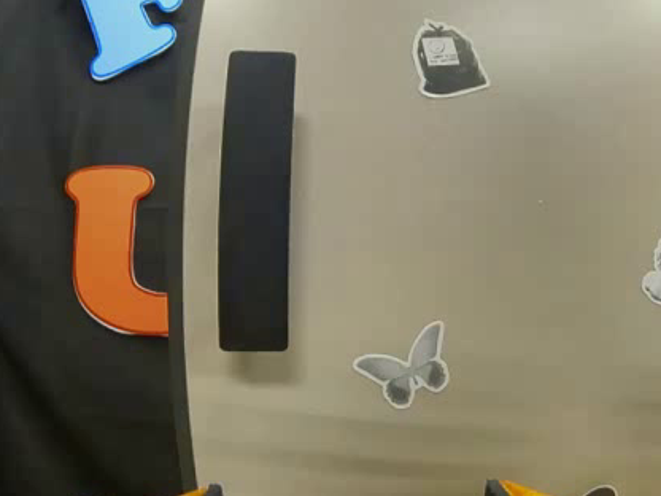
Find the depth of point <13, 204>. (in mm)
698 mm

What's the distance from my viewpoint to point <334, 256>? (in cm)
25.0 cm

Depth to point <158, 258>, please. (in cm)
70.6 cm

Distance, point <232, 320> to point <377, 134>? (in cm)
12.7 cm

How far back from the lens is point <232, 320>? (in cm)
23.5 cm

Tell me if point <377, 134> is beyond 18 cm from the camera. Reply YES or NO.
YES

